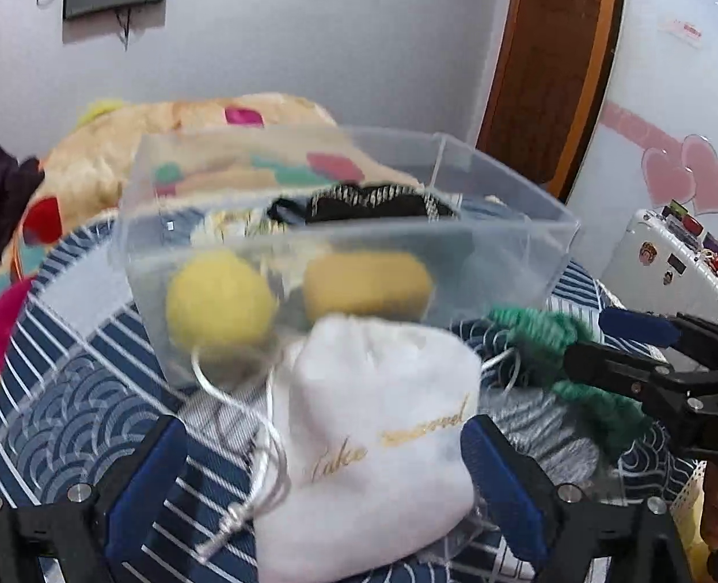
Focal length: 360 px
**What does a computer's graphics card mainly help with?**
drawing images on the screen

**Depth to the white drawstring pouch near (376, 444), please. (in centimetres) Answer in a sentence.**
Looking through the camera, the white drawstring pouch near (376, 444) is about 9.6 cm away.

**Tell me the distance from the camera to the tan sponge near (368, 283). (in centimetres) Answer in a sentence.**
The estimated depth of the tan sponge near (368, 283) from the camera is 14.6 cm.

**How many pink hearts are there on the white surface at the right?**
There are two pink hearts.

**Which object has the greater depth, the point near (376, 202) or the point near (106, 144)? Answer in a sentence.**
Between the point near (106, 144) and the point near (376, 202), the one that lies farther from the camera is the point near (106, 144).

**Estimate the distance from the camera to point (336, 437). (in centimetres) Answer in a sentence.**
From the lens, point (336, 437) is about 9.9 cm away.

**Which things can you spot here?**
drawstring pouch, clear plastic box, yellow ball, green knitted item, patterned fabric, colourful bedding, door

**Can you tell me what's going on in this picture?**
Robot grippers are reaching around a white drawstring pouch in front of a clear plastic box of assorted items, with patterned fabric underneath and colourful bedding behind.

